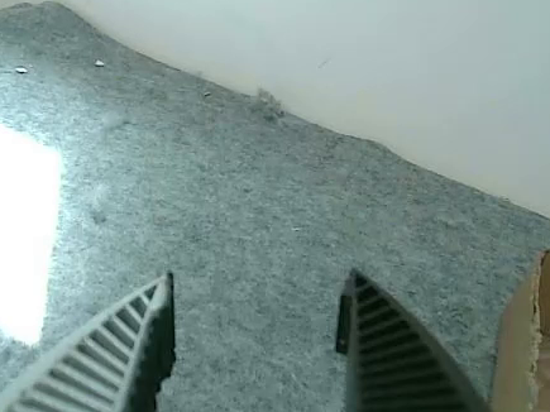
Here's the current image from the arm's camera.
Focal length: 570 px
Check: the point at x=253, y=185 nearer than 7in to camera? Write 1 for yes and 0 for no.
0

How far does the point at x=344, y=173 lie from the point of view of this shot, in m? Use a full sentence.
From the viewpoint of this photo, the point at x=344, y=173 is 0.453m away.

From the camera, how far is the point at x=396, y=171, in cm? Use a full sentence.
Relative to the camera, the point at x=396, y=171 sits at a depth of 47.6cm.

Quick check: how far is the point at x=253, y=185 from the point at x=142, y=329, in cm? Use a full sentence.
From the point at x=253, y=185 to the point at x=142, y=329 it is 31.4cm.

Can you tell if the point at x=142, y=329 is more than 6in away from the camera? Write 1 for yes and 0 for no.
0

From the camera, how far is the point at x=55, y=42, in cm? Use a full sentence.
Seen from the camera, the point at x=55, y=42 lies at a depth of 52.6cm.

